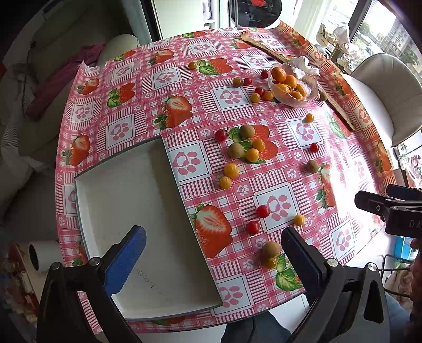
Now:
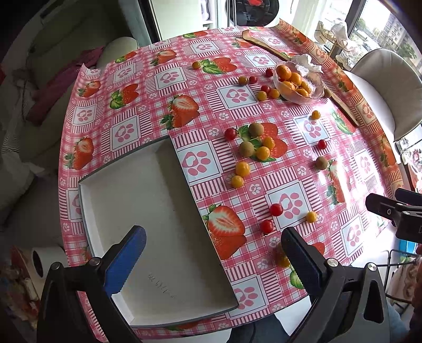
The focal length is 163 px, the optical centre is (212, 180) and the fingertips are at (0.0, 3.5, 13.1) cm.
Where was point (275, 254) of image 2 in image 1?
[260, 255]
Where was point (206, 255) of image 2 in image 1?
[192, 253]
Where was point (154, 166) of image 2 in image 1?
[147, 164]
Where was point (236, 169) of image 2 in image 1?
[224, 170]
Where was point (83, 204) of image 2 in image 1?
[78, 199]
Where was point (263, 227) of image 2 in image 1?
[249, 228]
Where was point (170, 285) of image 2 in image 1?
[158, 281]
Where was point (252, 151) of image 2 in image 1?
[241, 153]
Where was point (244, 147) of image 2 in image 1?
[233, 148]
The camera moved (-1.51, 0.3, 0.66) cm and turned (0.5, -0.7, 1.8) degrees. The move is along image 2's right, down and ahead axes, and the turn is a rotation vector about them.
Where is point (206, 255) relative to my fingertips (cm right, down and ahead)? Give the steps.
In image 1: (192, 253)
Lens distortion: small
Without the rotation = (192, 253) rotated by (-0.5, 0.7, -1.8) degrees = (196, 255)
Parallax in x = 196 - 206 = -10 px
Pixels from centre = 196 - 212 = -16 px
Depth = (focal length · move right - pixels from centre · move ahead) / parallax = (163 · (-1.51) - (-16) · 0.66) / (-10) = (-246.13 - (-10.56)) / (-10) = -235.57 / (-10) = 23.6 cm
Right of the camera ≈ -1.0 cm
Down from the camera ≈ 11.6 cm
Offset = (right, down, depth) - fingertips = (-1.0, 11.6, 23.6) - (0.0, 3.5, 13.1) = (-1.0, 8.1, 10.5) cm
Would the fingertips close on that exact spot? no
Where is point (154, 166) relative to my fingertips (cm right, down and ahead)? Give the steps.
In image 1: (147, 164)
Lens distortion: small
Without the rotation = (147, 164) rotated by (-0.5, 0.7, -1.8) degrees = (149, 168)
Parallax in x = 149 - 154 = -5 px, too small to triangulate
Depth by eye ≈ 27.3 cm
Right of the camera ≈ -10.1 cm
Down from the camera ≈ -2.5 cm
Offset = (right, down, depth) - fingertips = (-10.1, -2.5, 27.3) - (0.0, 3.5, 13.1) = (-10.1, -6.0, 14.2) cm
Would the fingertips close on that exact spot? no
